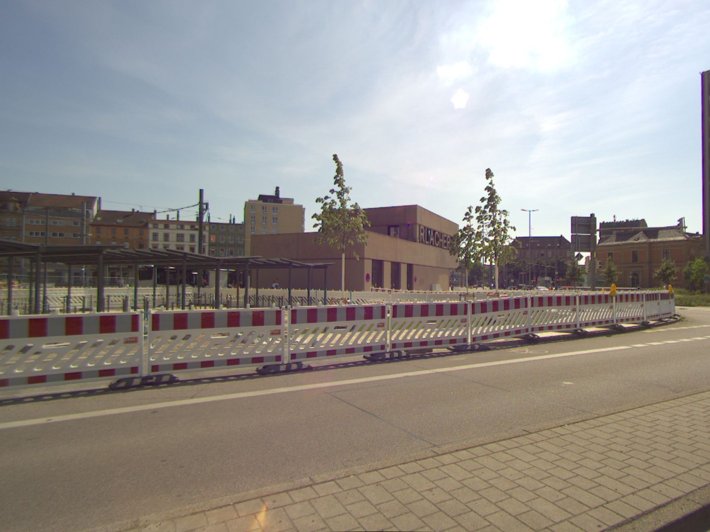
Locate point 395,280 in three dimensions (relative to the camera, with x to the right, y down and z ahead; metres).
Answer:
(3.03, 1.01, 32.22)

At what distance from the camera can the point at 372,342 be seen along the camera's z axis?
28.6 ft

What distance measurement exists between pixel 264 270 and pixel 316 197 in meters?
16.0

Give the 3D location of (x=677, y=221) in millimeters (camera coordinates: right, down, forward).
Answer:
(23882, -3149, 30895)

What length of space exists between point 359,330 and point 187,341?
467 centimetres

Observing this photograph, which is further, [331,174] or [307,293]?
[307,293]

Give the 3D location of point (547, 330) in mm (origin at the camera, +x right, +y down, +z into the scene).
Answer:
(5285, 1692, 11669)

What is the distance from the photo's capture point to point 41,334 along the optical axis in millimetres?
6322

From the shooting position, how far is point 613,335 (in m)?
11.3

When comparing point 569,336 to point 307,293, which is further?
point 307,293

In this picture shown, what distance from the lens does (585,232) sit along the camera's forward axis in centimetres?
2940

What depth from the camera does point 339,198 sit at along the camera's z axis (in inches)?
581

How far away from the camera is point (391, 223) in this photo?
36496mm

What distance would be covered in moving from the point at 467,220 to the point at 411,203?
12.4 metres

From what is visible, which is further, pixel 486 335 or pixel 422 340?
pixel 486 335

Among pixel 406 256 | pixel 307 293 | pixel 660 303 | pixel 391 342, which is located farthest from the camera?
pixel 406 256

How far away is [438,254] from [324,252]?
15775 mm

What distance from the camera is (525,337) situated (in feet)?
35.2

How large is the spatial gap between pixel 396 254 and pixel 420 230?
5.60 meters

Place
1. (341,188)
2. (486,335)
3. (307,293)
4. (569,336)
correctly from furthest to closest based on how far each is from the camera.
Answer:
1. (307,293)
2. (341,188)
3. (569,336)
4. (486,335)

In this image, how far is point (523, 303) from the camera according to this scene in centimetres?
1083

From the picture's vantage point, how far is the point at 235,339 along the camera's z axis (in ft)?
38.3

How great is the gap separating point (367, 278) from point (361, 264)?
978 millimetres
